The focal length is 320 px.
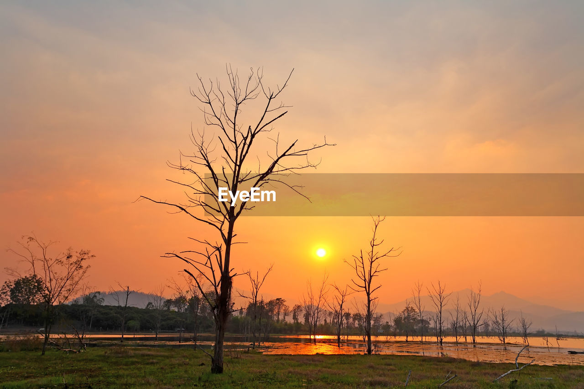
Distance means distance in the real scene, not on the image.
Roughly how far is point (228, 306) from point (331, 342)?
57936 mm

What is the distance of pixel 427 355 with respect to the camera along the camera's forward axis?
32375 mm

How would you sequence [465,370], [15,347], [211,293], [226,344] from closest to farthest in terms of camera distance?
[465,370] < [15,347] < [226,344] < [211,293]

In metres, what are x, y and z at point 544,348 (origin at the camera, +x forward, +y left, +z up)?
(61.62, -48.19, -29.39)

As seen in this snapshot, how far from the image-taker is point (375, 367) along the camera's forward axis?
19797 millimetres

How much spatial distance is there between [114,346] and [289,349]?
19758 millimetres

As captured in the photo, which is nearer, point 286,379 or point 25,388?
point 25,388

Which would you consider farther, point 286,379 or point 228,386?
point 286,379

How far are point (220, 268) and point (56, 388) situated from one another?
22.1 feet

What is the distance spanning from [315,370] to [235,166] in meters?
11.6

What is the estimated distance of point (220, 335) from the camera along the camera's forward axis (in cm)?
1363

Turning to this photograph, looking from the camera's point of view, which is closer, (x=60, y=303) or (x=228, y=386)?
(x=228, y=386)

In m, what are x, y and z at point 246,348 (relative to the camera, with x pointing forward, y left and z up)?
(40.22, 5.72, -19.18)

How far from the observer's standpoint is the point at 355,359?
2523cm

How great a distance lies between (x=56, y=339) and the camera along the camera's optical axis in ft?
105

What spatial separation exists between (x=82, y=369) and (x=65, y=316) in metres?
21.4

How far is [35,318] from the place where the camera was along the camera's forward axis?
3747 cm

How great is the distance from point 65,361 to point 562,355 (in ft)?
183

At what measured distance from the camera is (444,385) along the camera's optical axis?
12.8 metres

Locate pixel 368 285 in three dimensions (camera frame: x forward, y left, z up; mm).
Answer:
(33875, -8078, -9588)

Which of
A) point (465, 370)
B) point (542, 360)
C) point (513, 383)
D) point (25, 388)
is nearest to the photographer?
point (25, 388)

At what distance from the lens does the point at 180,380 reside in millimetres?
12828

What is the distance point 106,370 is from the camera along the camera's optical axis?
1655cm
